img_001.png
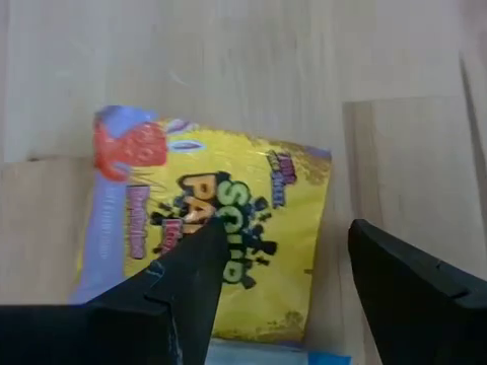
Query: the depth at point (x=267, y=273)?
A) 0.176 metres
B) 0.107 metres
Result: B
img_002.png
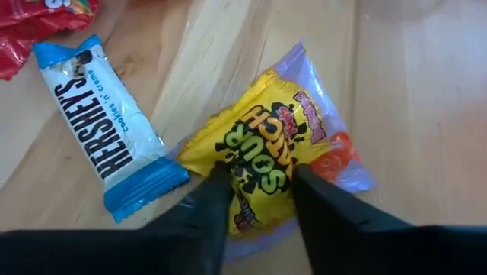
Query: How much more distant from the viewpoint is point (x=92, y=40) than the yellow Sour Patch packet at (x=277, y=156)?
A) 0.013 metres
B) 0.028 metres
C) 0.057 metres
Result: B
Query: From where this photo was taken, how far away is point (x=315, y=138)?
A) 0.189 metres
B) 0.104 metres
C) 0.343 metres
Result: B
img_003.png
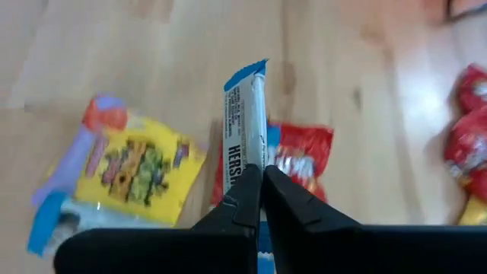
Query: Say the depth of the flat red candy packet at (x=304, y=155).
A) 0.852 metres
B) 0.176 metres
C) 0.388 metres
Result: B
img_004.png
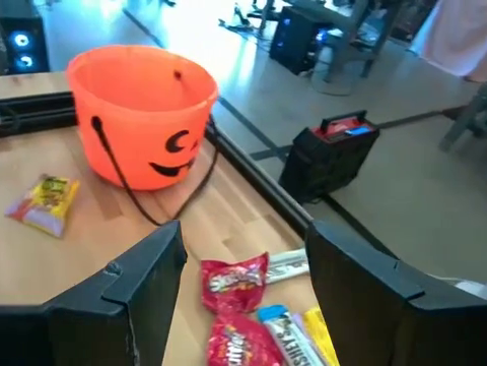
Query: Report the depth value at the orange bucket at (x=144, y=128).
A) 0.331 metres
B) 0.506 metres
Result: A
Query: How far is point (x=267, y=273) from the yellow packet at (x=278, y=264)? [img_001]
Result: 0.004 metres
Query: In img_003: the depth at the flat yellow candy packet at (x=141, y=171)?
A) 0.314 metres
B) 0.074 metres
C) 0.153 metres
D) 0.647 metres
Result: C
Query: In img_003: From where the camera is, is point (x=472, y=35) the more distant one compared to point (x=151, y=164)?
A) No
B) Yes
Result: B
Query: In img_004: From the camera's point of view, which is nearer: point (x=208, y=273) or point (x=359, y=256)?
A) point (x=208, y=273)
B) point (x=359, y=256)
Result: B
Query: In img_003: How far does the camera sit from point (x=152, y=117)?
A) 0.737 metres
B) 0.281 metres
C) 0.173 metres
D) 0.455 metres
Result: C
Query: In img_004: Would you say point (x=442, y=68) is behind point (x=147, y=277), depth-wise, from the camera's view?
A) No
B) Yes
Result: B
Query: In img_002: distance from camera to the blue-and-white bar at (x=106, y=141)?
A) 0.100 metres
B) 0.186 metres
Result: A
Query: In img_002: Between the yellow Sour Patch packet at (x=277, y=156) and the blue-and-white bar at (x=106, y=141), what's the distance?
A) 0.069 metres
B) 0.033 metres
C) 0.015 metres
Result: A
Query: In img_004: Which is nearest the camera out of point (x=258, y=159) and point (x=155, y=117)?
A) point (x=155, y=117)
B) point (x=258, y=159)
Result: A
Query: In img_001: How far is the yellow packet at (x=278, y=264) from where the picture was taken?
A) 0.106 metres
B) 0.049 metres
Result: A
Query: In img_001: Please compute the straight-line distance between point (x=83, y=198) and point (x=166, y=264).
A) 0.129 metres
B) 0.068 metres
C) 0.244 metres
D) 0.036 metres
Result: B
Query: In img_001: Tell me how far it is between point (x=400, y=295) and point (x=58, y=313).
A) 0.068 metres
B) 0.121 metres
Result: A
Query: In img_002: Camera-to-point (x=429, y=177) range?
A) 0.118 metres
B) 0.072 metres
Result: A
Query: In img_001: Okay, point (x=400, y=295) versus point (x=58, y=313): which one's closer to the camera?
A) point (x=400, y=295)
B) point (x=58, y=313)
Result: B
